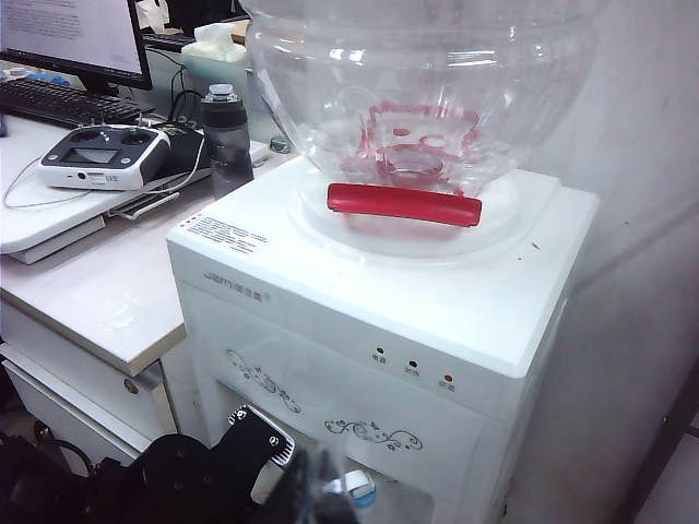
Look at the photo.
Considering only the image's vertical axis, to reach the blue-collared outlet near (357, 489), which way does the dispenser near (437, 329) need to move?
down

Which way should the gripper move sideways to get away from the dispenser near (437, 329), left or right?
left

